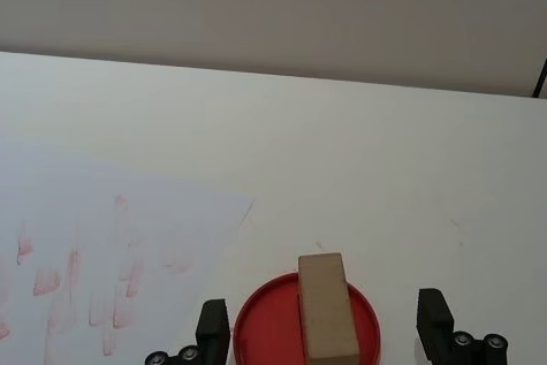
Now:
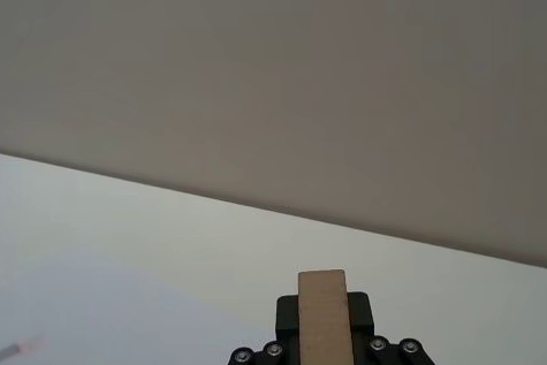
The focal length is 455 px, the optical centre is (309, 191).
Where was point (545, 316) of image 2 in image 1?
[431, 128]
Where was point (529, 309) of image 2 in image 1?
[415, 124]
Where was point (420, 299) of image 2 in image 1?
[302, 128]
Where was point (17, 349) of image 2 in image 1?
out of view
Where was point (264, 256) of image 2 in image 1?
[126, 106]
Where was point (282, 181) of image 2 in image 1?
[140, 22]
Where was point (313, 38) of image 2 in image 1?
out of view
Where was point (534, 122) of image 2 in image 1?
out of view
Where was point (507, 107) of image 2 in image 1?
out of view
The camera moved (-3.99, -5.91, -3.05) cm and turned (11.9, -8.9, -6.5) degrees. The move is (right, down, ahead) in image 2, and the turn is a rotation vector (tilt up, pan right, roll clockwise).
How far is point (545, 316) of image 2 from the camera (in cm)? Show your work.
Same point in image 1: (431, 128)
Lens distortion: small
Corrected for the turn = (431, 128) rotated by (-11.9, 8.9, 6.5) degrees = (511, 241)
Disparity in y = 241 - 316 = -75 px
Pixels from centre = 241 - 191 = 50 px
Depth = (focal length * move down - pixels from centre * move ahead) / disparity = (455 * (-5.91) - 50 * (-3.05)) / (-75) = (-2689.05 - (-152.5)) / (-75) = -2536.55 / (-75) = 33.8 cm
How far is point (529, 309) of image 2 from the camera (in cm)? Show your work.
Same point in image 1: (415, 124)
Lens distortion: small
Corrected for the turn = (415, 124) rotated by (-11.9, 8.9, 6.5) degrees = (494, 235)
Disparity in y = 235 - 309 = -74 px
Pixels from centre = 235 - 191 = 44 px
Depth = (focal length * move down - pixels from centre * move ahead) / disparity = (455 * (-5.91) - 44 * (-3.05)) / (-74) = (-2689.05 - (-134.2)) / (-74) = -2554.85 / (-74) = 34.5 cm
